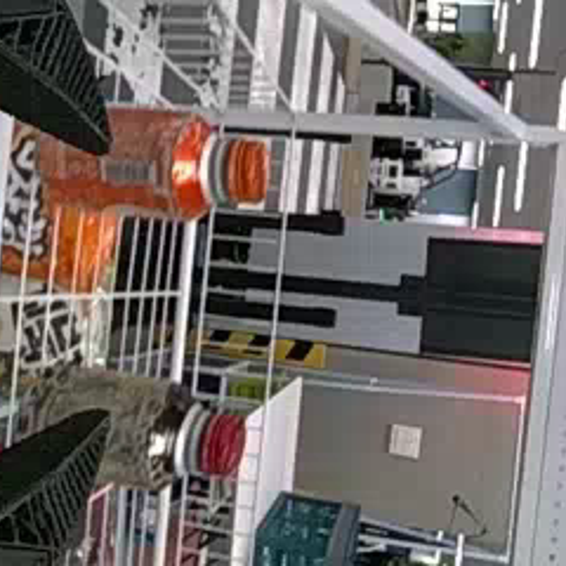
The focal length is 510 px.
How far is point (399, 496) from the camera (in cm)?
208.0
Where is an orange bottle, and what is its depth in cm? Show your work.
Location: (175, 170)
Opposite edges: (40, 148), (267, 176)
Size in the image = √((267 - 40)² + (176 - 148)²) = 229 px
True size ≈ 13.4 cm
Depth = focal length × true size / size in the image = 510 × 13.4 / 229 = 29.8 cm
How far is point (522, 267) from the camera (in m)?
1.420
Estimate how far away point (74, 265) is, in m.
0.530
